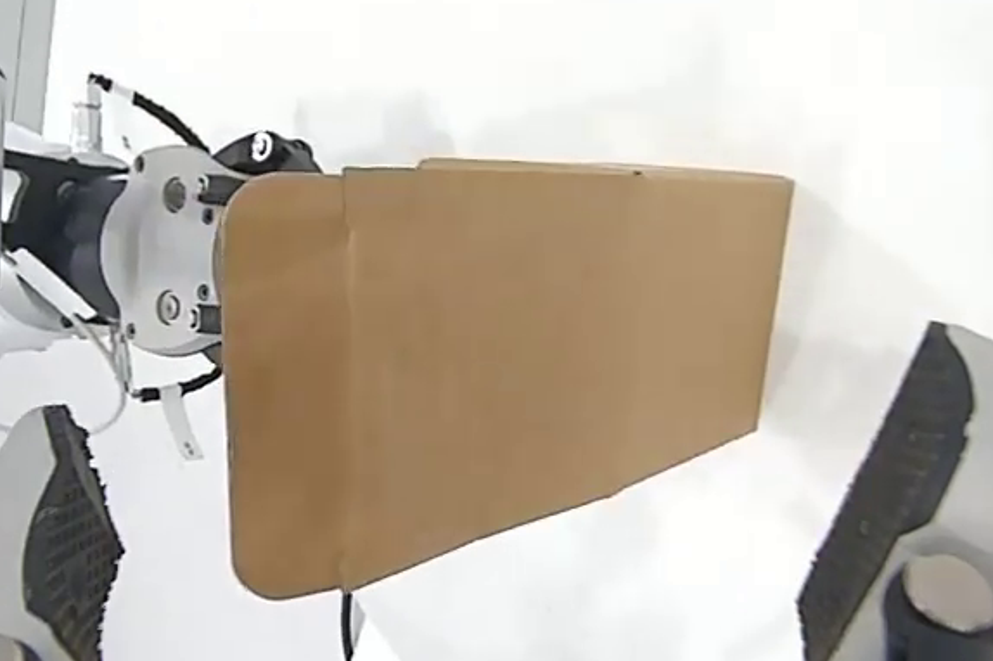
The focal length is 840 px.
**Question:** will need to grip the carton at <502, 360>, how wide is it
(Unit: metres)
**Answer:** 0.081 metres wide.

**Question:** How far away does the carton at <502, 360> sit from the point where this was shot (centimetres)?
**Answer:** The depth is 17.8 centimetres.

